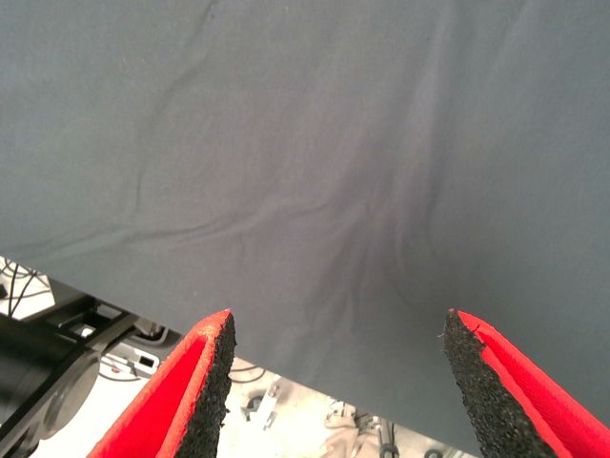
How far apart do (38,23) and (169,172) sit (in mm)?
113

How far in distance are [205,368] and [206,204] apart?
18.9cm

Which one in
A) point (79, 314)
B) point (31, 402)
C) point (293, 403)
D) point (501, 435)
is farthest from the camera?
point (293, 403)

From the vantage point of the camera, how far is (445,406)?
29.5 centimetres

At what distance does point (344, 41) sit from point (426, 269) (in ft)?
0.516

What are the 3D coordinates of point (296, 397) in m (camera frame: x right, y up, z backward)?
(-0.038, -0.572, -1.300)

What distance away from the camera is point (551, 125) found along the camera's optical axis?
226mm

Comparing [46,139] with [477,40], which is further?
[46,139]

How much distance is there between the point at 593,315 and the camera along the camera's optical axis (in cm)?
26.4

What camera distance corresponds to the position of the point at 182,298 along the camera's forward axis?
10.83 inches

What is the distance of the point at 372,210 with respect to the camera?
0.246 meters

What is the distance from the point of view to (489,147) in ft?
0.758

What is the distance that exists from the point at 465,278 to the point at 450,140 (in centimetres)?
9.7

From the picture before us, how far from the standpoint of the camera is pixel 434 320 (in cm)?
27.1

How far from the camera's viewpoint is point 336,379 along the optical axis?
0.292m

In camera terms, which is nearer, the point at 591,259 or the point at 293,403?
the point at 591,259

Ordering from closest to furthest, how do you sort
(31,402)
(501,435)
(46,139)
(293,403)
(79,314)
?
1. (501,435)
2. (46,139)
3. (31,402)
4. (79,314)
5. (293,403)

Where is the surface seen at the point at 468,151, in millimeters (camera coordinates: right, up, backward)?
(102, 54, -232)

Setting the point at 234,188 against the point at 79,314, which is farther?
the point at 79,314

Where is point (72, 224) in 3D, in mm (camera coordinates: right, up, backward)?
(-167, 8, -259)

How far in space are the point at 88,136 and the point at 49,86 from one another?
0.037 meters

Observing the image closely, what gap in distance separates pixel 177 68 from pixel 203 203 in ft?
0.280

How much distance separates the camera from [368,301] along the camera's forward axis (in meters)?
0.269
